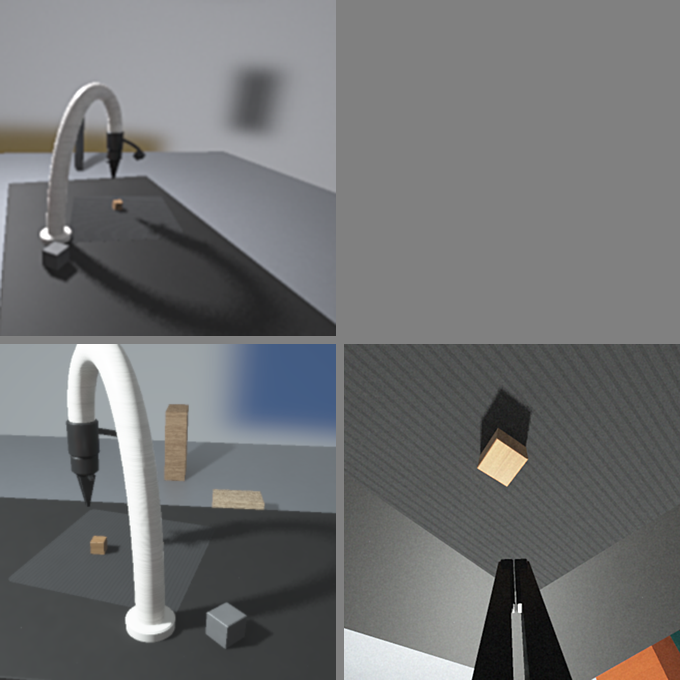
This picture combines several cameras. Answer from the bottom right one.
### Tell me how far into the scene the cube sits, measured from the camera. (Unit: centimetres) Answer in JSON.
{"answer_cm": 21.4}

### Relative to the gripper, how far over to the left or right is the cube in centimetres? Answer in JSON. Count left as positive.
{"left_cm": 0.7}

